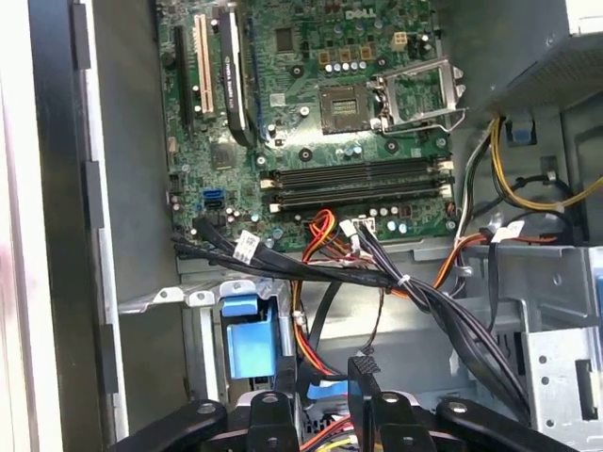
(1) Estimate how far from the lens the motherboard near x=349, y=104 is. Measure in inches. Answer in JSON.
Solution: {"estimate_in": 13}
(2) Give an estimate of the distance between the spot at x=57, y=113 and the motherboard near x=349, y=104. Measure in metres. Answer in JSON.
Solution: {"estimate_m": 0.23}
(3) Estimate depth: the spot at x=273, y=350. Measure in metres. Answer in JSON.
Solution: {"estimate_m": 0.18}
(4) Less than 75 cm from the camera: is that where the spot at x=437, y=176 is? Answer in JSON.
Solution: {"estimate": true}
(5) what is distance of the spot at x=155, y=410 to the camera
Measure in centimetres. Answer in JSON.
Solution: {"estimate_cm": 25}
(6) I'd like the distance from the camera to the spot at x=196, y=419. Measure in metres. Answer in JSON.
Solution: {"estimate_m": 0.10}
